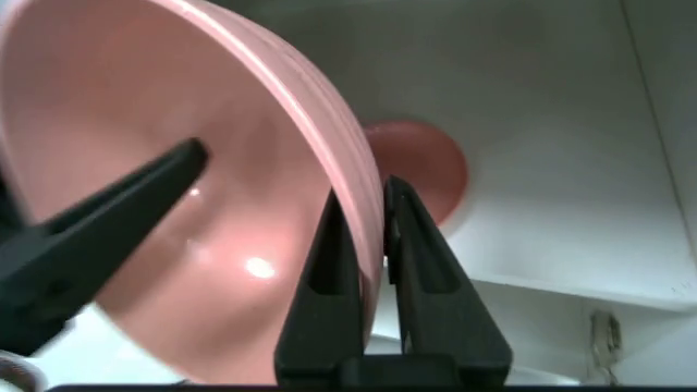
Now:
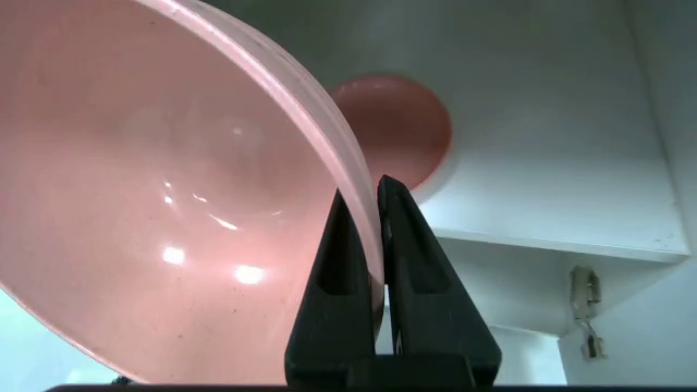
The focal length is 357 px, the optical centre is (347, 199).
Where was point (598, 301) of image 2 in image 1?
[619, 347]
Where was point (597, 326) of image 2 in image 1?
[618, 372]
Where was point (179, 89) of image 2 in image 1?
[233, 148]
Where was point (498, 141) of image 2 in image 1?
[514, 185]
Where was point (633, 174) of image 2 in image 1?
[646, 223]
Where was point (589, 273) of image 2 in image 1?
[610, 319]
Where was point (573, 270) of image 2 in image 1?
[593, 315]
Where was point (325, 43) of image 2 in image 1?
[351, 87]
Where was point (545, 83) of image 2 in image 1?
[559, 131]
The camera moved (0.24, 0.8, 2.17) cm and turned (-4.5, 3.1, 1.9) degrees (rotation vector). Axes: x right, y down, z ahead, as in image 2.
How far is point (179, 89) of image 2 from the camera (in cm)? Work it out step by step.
In image 1: (233, 148)
Lens distortion: small
Corrected for the turn = (233, 148) rotated by (4.5, -3.1, -1.9) degrees = (207, 122)
Parallax in y = 122 − 89 = 33 px
Pixels from centre = 122 − 199 = -77 px
Depth = (focal length × move down − pixels from centre × move ahead) ÷ parallax = (357 × 0.8 − (-77) × 2.17) ÷ 33 = (285.6 − (-167.09)) ÷ 33 = 452.69 ÷ 33 = 13.7 cm
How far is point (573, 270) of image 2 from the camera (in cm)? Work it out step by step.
In image 1: (593, 315)
Lens distortion: small
Corrected for the turn = (593, 315) rotated by (4.5, -3.1, -1.9) degrees = (564, 274)
Parallax in x = 564 − 573 = -9 px, too small to triangulate
Depth by eye ≈ 43.1 cm
